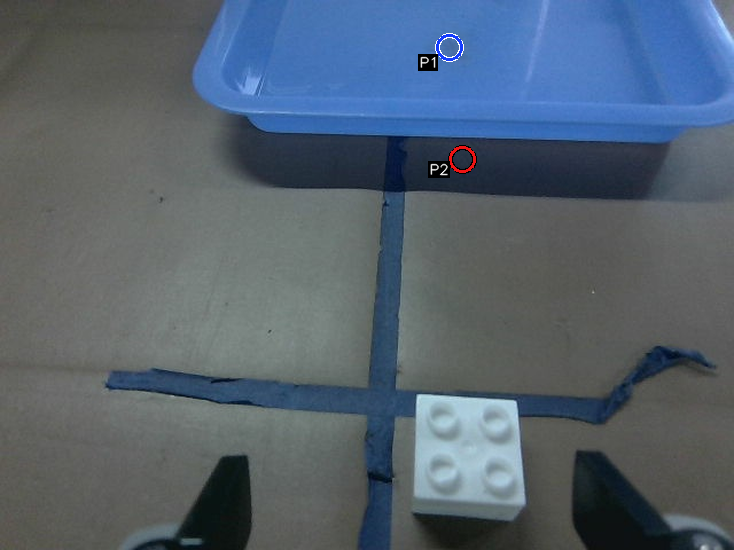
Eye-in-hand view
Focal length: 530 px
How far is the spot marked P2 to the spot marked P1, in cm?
9.7 centimeters.
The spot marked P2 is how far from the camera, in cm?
26.3 centimeters.
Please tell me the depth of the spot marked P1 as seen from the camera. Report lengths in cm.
31.9 centimeters.
